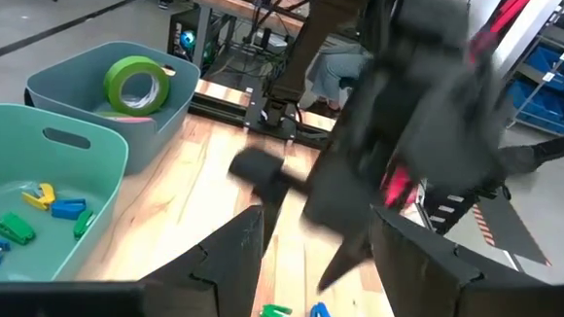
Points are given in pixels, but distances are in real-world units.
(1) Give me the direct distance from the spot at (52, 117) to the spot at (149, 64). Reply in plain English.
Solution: The spot at (52, 117) and the spot at (149, 64) sit about 23.9 centimetres from each other.
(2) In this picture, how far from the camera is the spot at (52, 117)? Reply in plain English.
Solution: The camera is separated from the spot at (52, 117) by 40.7 centimetres.
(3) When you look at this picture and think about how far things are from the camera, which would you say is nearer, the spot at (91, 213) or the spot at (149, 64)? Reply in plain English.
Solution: Of the two, the spot at (91, 213) and the spot at (149, 64), the one nearest the camera is the spot at (91, 213).
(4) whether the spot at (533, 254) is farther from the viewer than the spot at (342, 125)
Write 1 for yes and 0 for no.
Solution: 1
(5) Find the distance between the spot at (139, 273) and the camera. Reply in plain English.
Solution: The z-distance from the camera to the spot at (139, 273) is 39.8 centimetres.
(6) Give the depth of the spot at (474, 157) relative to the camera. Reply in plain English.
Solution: From the lens, the spot at (474, 157) is about 18.3 centimetres away.
